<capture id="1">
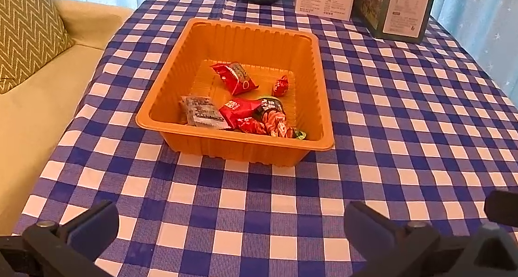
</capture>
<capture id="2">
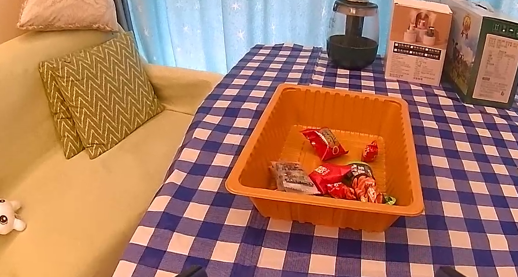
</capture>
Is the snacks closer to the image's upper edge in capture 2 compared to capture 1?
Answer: no
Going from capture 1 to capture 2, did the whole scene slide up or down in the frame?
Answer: down
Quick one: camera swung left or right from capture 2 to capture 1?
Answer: right
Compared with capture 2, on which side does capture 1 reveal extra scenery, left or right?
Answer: right
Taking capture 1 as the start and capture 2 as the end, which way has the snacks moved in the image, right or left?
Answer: right
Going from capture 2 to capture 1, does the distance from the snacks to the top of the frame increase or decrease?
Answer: decrease
